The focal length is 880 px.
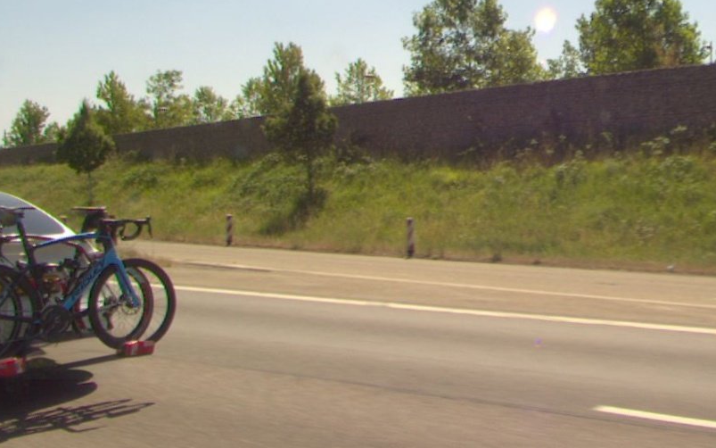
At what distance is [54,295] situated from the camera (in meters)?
6.44

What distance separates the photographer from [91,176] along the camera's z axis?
5257 centimetres

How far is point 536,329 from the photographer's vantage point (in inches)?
398

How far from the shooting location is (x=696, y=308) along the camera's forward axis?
11.7 m

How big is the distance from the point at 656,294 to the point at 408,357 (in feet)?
21.6

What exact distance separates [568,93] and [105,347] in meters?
26.7

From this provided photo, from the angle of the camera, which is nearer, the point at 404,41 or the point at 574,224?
the point at 574,224

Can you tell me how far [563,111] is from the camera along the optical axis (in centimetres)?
3075

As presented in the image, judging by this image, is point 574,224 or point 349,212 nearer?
point 574,224

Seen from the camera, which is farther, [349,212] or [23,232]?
[349,212]

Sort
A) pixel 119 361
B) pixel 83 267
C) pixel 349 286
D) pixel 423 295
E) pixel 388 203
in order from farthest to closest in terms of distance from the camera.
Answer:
pixel 388 203, pixel 349 286, pixel 423 295, pixel 83 267, pixel 119 361

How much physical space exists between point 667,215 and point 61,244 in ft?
66.2

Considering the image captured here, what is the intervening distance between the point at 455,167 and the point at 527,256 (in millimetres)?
11965

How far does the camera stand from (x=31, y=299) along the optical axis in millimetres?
6272

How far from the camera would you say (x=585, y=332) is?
9.78m

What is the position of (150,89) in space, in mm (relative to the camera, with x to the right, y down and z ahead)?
(-16043, -10320, 73958)

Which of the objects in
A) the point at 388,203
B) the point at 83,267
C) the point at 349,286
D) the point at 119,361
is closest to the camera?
the point at 119,361

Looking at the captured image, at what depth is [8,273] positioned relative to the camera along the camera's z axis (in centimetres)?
632

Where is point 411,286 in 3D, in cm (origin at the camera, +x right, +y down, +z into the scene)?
(97, 105, 1563)

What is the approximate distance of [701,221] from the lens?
22.6 metres

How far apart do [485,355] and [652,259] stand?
12.6 meters

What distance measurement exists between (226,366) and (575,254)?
622 inches

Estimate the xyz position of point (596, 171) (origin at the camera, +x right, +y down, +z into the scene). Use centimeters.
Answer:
(760, -159, 2727)
